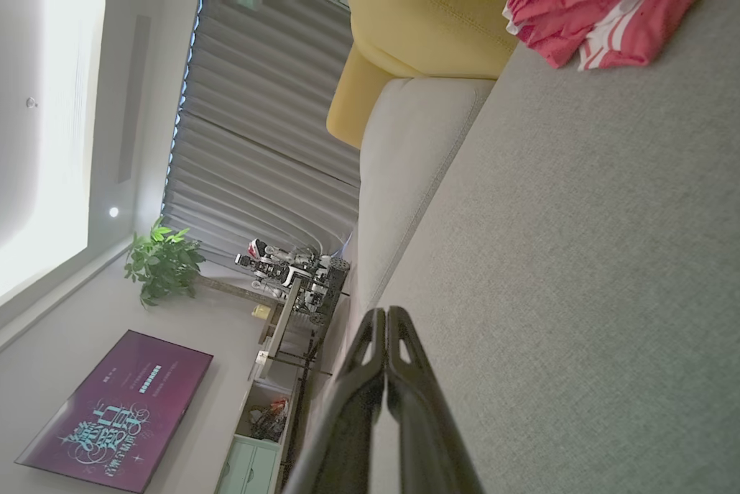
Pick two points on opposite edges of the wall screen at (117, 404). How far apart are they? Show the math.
Real size ≈ 108.5 cm
Endpoints: (79, 479), (152, 337)
Apparent size = sqrt((152 - 79)^2 + (479 - 337)^2) = 160 px
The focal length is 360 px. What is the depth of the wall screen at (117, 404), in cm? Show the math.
Depth = focal length * real size / apparent size = 360 * 108.5 / 160 = 244.1 cm
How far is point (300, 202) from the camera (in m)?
3.906
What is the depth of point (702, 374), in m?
0.134
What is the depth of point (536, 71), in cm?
32.2
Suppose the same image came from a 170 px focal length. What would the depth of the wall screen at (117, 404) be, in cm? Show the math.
Depth = focal length * real size / apparent size = 170 * 108.5 / 160 = 115.3 cm
